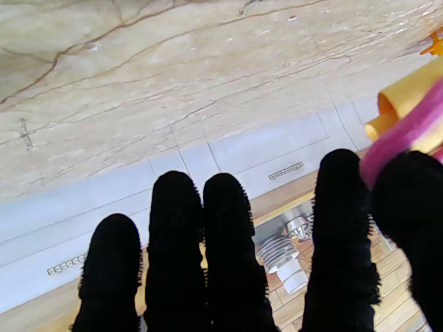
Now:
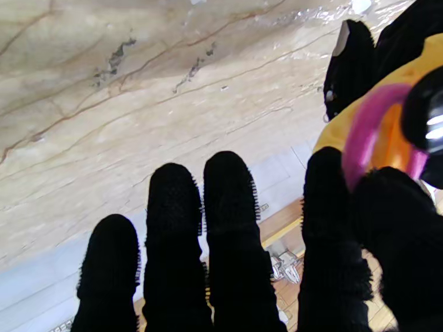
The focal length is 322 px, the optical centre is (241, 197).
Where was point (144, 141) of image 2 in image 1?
[195, 71]
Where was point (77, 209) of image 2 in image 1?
[116, 139]
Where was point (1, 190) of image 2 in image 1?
[47, 103]
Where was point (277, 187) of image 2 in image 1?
[314, 146]
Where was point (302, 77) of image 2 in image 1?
[374, 20]
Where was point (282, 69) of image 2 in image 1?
[358, 5]
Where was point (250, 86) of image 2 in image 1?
[319, 20]
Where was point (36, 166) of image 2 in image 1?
[84, 81]
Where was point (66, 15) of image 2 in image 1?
out of view
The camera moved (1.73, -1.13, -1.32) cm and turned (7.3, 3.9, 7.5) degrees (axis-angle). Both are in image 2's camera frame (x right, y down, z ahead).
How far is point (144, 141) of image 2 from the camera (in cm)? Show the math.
Match in image 1: (195, 71)
Lens distortion: small
With the camera's turn undone = (195, 71) rotated by (-7.3, -3.9, -7.5) degrees = (162, 123)
Parallax in x = 162 - 144 = 18 px
Pixels from centre = 162 - 241 = -79 px
Depth = (focal length · move right - pixels from centre · move ahead) / parallax = (322 · 1.73 - (-79) · (-1.32)) / 18 = (557.06 - 104.28) / 18 = 452.78 / 18 = 25.2 cm
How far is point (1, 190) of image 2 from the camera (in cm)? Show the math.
Match in image 1: (47, 103)
Lens distortion: small
With the camera's turn undone = (47, 103) rotated by (-7.3, -3.9, -7.5) degrees = (13, 171)
Parallax in y = 171 - 190 = -19 px
Pixels from centre = 171 - 197 = -26 px
Depth = (focal length · move down - pixels from centre · move ahead) / parallax = (322 · (-1.13) - (-26) · (-1.32)) / (-19) = (-363.86 - 34.32) / (-19) = -398.18 / (-19) = 21.0 cm
